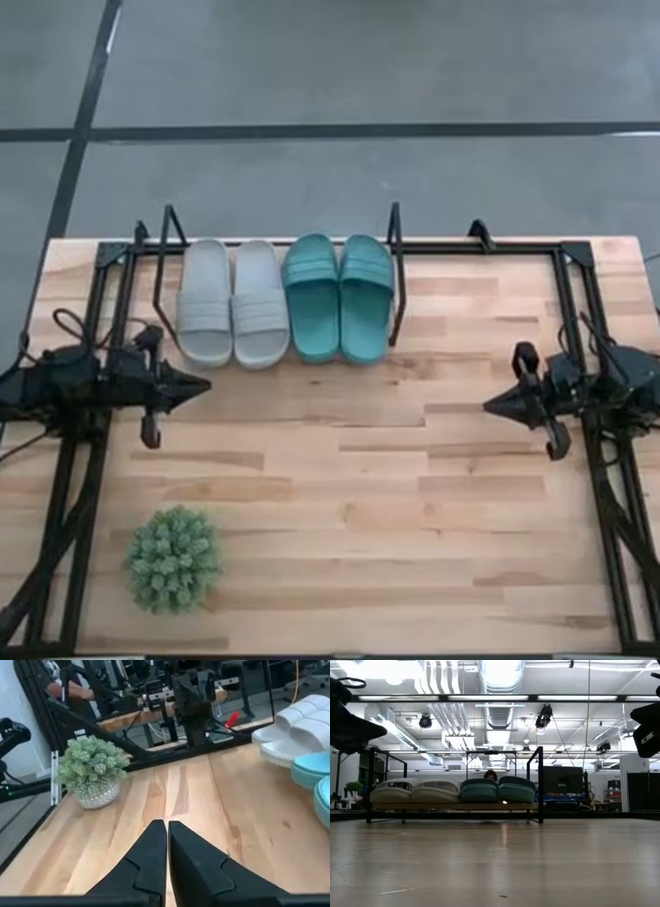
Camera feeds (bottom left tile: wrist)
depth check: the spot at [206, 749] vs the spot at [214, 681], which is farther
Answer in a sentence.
Of the spot at [206, 749] and the spot at [214, 681], the one with the larger depth is the spot at [206, 749].
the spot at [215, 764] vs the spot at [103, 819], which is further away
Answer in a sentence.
Between the spot at [103, 819] and the spot at [215, 764], the one that lies farther from the camera is the spot at [215, 764].
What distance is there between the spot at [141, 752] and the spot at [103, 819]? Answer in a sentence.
The spot at [141, 752] and the spot at [103, 819] are 26.1 cm apart.
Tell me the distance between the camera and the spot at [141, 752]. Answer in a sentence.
The z-distance from the camera to the spot at [141, 752] is 76.4 cm.
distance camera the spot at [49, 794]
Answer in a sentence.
From the lens, the spot at [49, 794] is about 80.3 cm away.
